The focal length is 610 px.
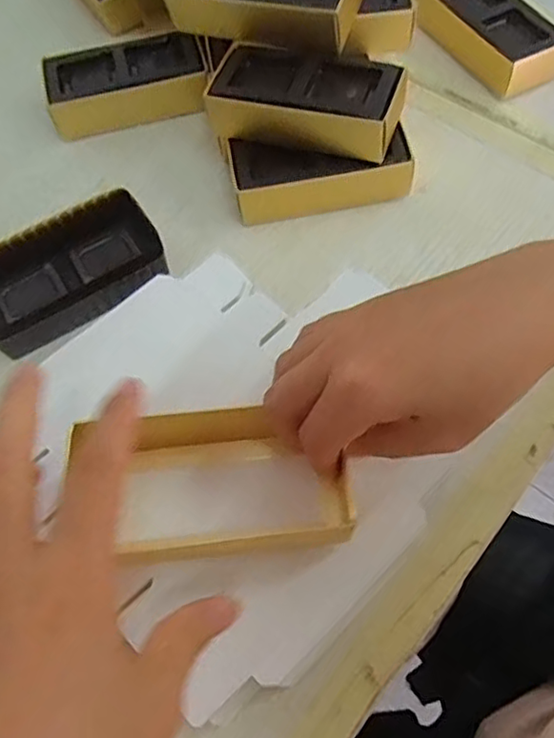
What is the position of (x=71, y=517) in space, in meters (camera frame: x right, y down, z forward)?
(-0.060, 0.044, 0.182)

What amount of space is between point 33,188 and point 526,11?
1.255ft

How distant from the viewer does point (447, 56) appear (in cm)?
46.8

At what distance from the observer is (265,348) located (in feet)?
1.063

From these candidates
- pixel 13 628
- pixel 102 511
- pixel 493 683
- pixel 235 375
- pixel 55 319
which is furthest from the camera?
pixel 493 683

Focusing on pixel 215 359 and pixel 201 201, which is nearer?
pixel 215 359

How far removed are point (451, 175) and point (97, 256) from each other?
24.3 centimetres

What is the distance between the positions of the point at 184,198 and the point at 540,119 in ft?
0.859

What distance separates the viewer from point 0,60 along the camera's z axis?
0.503 meters

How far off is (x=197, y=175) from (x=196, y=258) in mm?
66

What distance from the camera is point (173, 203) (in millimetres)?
437

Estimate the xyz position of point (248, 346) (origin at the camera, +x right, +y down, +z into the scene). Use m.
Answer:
(-0.015, -0.012, 0.325)

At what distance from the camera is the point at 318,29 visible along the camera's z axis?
0.369 m

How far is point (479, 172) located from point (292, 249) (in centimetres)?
14.5

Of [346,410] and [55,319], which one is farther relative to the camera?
[55,319]

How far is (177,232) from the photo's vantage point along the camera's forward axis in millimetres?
430

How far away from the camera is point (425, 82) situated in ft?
1.518

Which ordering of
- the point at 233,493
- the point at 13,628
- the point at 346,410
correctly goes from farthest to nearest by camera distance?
the point at 233,493, the point at 346,410, the point at 13,628

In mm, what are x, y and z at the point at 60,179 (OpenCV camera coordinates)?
(-154, -136, 447)

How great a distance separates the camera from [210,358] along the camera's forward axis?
0.323m

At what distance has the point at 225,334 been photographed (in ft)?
1.077

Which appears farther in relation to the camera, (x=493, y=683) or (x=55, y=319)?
(x=493, y=683)

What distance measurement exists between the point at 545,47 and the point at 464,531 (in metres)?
0.355
